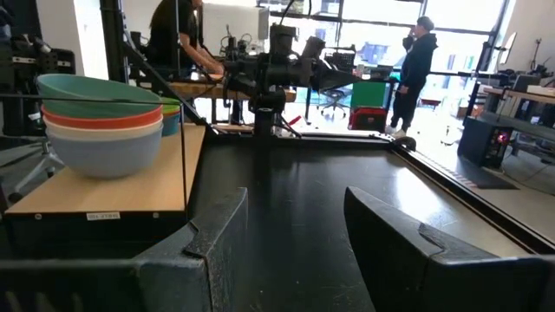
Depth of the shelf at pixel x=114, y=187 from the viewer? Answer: 42.9 centimetres
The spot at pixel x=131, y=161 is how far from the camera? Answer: 42.5 centimetres
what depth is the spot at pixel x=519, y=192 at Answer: 262.7 centimetres
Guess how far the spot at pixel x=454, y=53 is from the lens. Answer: 398.1 centimetres
